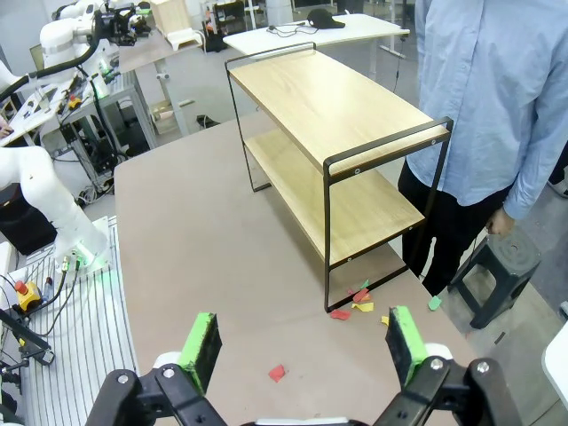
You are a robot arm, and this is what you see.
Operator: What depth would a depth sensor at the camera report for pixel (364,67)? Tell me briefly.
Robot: Looks like 292.4 cm.
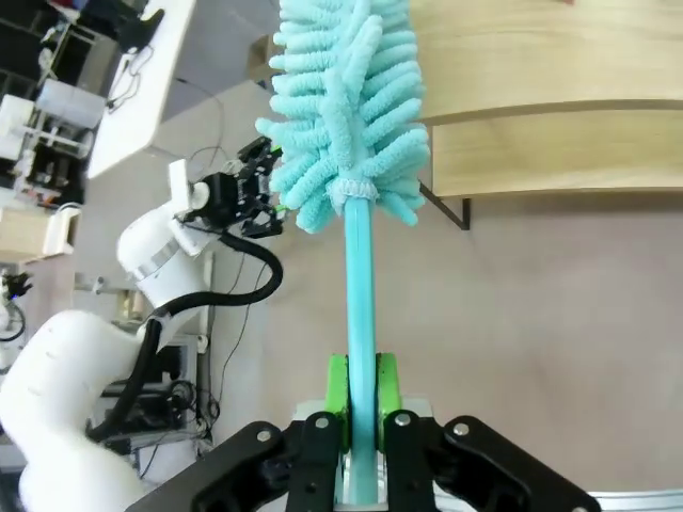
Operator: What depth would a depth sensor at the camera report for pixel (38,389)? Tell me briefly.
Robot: Looks like 30.9 cm.
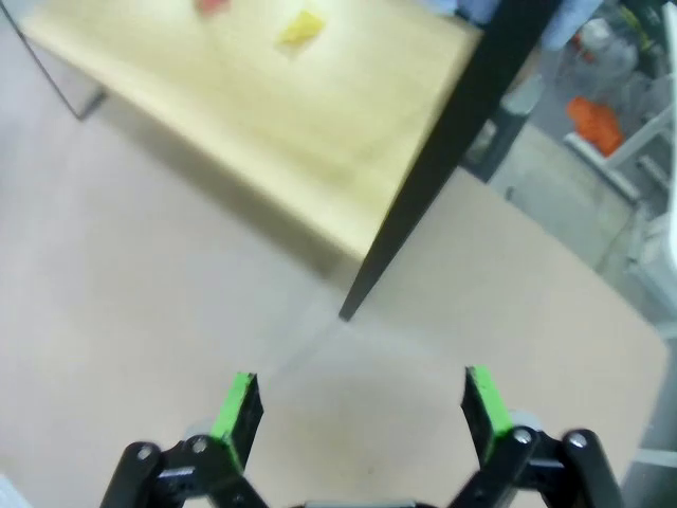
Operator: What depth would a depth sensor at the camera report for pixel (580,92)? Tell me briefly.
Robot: Looks like 132.2 cm.
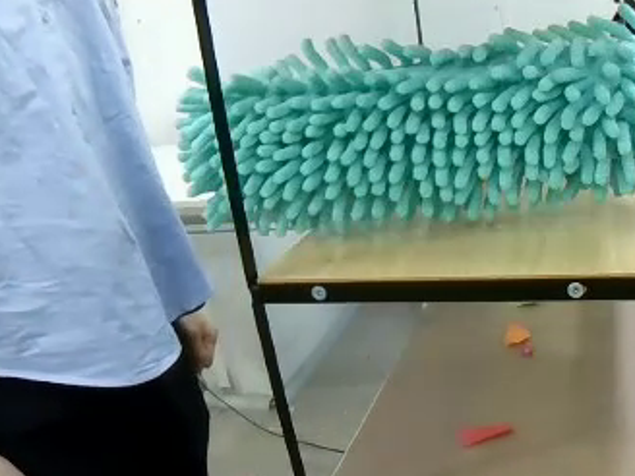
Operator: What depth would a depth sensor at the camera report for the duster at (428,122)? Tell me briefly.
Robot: Looks like 33.1 cm.
